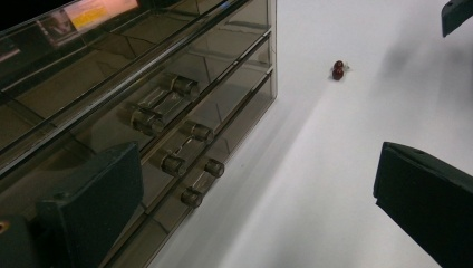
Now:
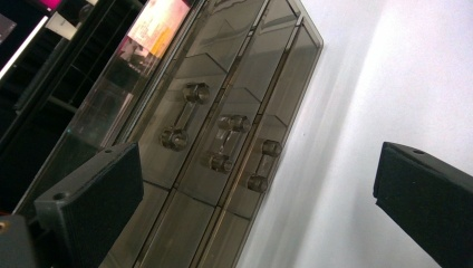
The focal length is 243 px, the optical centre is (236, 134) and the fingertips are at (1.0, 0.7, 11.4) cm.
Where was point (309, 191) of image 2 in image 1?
[236, 218]
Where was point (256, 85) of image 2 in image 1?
[223, 106]
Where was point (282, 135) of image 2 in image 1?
[223, 160]
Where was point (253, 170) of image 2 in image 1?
[191, 183]
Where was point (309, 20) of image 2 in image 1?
[275, 74]
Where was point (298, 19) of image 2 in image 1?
[269, 69]
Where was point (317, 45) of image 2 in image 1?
[272, 96]
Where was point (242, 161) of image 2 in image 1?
[188, 172]
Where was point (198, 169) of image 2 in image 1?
[146, 167]
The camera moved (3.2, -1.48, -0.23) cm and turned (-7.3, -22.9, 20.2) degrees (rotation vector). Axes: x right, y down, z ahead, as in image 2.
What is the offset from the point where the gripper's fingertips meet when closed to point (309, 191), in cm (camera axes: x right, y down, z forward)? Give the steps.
Match in image 1: (236, 218)
Lens distortion: small
Without the rotation = (236, 218) rotated by (7.3, 22.9, -20.2) degrees = (362, 168)
Parallax in x = 362 - 309 = 53 px
Pixels from centre = 362 - 236 = 126 px
Depth = (focal length * move right - pixels from centre * move ahead) / parallax = (243 * 3.2 - 126 * (-0.23)) / 53 = (777.6 - (-28.98)) / 53 = 806.58 / 53 = 15.2 cm
Right of the camera = (x - centre x) * depth / focal length = (309 - 236) * 15.2 / 243 = 4.6 cm
Down from the camera = (y - centre y) * depth / focal length = (191 - 134) * 15.2 / 243 = 3.6 cm
From the fingertips = (right, down, depth) - fingertips = (4.6, 3.6, 15.2) - (1.0, 0.7, 11.4) = (3.6, 2.9, 3.8) cm
If I closed now, would that point be between the fingertips? no
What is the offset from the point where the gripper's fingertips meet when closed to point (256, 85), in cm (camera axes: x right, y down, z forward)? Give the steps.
Match in image 1: (223, 106)
Lens distortion: small
Without the rotation = (223, 106) rotated by (7.3, 22.9, -20.2) degrees = (307, 61)
Parallax in x = 307 - 256 = 51 px
Pixels from centre = 307 - 236 = 71 px
Depth = (focal length * move right - pixels from centre * move ahead) / parallax = (243 * 3.2 - 71 * (-0.23)) / 51 = (777.6 - (-16.33)) / 51 = 793.93 / 51 = 15.6 cm
Right of the camera = (x - centre x) * depth / focal length = (256 - 236) * 15.6 / 243 = 1.3 cm
Down from the camera = (y - centre y) * depth / focal length = (85 - 134) * 15.6 / 243 = -3.1 cm
From the fingertips = (right, down, depth) - fingertips = (1.3, -3.1, 15.6) - (1.0, 0.7, 11.4) = (0.3, -3.8, 4.2) cm
If I closed now, would that point be between the fingertips? no
